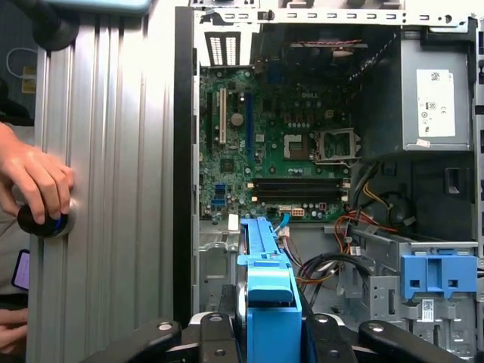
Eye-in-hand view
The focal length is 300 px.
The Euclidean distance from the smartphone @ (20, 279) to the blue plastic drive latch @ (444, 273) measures 76 cm.
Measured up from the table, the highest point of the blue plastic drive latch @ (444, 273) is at 17 cm.
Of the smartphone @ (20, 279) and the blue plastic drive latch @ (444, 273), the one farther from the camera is the smartphone.
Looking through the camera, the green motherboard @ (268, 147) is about 48 cm away.
